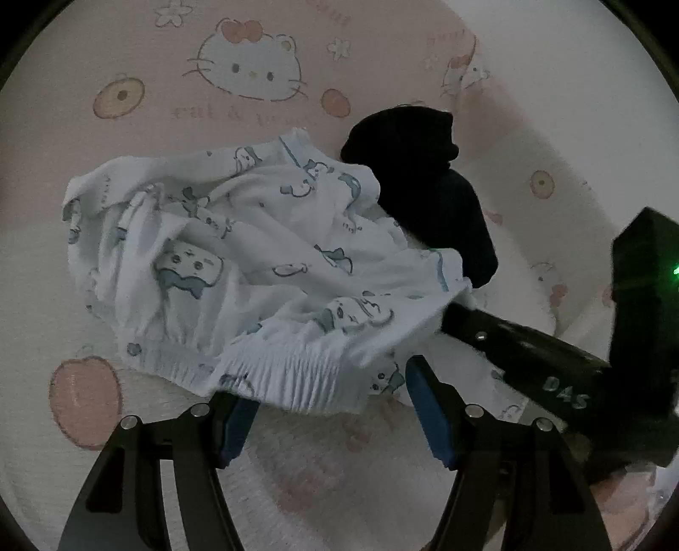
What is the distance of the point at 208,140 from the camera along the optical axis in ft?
0.734

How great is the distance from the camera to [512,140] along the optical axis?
396 millimetres

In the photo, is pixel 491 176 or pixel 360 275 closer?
pixel 360 275

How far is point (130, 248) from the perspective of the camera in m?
0.100

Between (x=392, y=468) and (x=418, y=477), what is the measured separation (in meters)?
0.025

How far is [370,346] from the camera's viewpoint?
0.110 meters

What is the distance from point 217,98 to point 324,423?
1.205 ft

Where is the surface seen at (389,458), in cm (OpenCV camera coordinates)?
(3.5, 11.6, 14.7)

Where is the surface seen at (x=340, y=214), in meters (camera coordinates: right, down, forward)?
(0.002, -0.059, 0.205)

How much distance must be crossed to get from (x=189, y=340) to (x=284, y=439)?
0.077m

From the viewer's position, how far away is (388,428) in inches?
6.27

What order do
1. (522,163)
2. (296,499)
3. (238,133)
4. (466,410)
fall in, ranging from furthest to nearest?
(522,163), (238,133), (296,499), (466,410)

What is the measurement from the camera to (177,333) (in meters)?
0.114

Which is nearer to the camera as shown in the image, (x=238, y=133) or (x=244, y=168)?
(x=244, y=168)

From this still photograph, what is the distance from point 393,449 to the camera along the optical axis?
15.1 centimetres

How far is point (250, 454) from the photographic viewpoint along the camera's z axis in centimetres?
11.7

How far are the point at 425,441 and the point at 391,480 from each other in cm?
4.1
